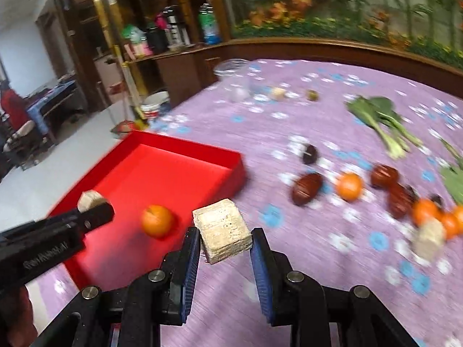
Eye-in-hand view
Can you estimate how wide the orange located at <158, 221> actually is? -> 3.6 centimeters
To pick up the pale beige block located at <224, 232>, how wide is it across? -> 2.3 centimeters
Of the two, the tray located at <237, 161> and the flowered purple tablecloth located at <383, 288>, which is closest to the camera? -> The flowered purple tablecloth
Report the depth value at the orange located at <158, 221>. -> 22.6 centimeters
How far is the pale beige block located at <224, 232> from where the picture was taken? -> 10.6 centimeters
